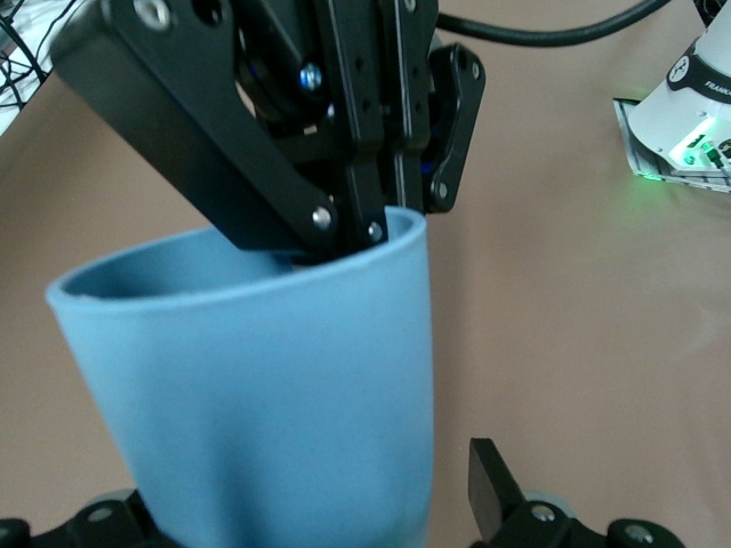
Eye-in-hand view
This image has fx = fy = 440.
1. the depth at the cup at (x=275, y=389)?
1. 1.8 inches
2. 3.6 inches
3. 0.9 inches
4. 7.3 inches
2
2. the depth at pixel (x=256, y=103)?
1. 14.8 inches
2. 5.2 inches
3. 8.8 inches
2
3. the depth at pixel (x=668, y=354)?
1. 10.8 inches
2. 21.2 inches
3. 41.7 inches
2
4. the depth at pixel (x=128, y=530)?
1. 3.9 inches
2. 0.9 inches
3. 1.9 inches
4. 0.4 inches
1
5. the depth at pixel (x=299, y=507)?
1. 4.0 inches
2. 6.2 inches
1
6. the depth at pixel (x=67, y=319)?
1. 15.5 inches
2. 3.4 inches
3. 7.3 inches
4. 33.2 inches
2
